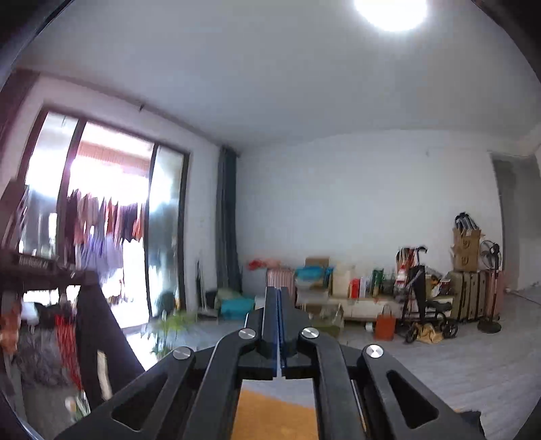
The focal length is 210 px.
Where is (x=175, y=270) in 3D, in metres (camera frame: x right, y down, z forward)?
(-1.198, 0.426, 2.398)

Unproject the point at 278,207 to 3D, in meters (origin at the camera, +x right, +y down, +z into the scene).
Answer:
(0.099, -0.404, 2.914)

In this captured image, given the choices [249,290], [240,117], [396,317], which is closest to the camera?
[396,317]

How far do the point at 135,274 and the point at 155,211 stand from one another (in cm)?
82.3

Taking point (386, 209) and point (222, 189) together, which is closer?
point (386, 209)

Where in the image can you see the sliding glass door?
[165,225]

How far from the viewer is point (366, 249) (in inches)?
93.20

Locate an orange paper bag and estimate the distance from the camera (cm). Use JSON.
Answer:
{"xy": [384, 325], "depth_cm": 174.9}

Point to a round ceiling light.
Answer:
(390,12)

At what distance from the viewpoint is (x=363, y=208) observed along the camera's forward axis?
2419mm

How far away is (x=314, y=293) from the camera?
2.257 m

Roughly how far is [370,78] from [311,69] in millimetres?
602

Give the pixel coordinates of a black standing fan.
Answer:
(490, 326)

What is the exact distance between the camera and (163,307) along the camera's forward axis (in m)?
2.250

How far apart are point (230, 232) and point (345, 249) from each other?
5.360 feet

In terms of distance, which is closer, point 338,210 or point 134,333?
point 134,333

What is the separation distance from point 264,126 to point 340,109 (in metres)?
1.025

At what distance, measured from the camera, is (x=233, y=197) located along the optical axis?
3.119 m

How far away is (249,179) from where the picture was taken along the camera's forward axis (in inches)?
123.39

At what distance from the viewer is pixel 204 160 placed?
8.978 feet

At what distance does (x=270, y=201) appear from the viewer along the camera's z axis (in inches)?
116.73
